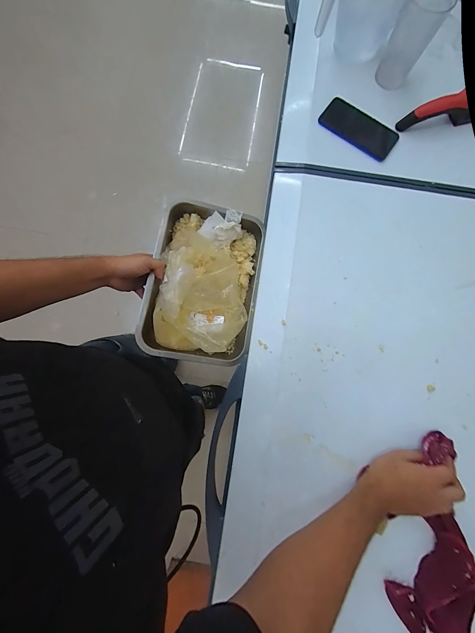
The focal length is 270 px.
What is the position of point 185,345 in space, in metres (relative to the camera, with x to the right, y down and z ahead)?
(-0.095, 0.052, 0.524)

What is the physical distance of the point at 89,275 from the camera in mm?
452

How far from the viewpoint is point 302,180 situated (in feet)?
1.728

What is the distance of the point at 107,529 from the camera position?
20.9cm

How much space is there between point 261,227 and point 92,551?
1.706 ft

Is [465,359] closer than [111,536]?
No

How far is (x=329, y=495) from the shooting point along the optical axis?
446 mm

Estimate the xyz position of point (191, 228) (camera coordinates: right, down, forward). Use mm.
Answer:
(-94, -187, 554)

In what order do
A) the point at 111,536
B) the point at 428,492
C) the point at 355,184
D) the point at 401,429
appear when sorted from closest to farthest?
the point at 111,536, the point at 428,492, the point at 401,429, the point at 355,184

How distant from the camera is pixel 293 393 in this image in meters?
0.484

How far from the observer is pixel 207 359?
521mm

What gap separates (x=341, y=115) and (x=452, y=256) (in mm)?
409

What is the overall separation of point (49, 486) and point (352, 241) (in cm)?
53.5

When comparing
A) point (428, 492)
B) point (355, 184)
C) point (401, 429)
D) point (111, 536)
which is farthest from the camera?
point (355, 184)

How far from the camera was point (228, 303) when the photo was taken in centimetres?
52.4

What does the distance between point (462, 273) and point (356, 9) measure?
22.82 inches

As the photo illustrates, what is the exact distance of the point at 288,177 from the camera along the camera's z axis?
0.526 m

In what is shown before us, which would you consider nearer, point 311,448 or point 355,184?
point 311,448

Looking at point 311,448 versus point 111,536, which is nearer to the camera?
point 111,536

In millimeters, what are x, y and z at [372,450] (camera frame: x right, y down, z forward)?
(226, 219, 454)

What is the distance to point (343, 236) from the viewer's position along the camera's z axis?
1.675ft

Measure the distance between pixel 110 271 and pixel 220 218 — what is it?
9.06 inches

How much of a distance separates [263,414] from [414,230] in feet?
1.500
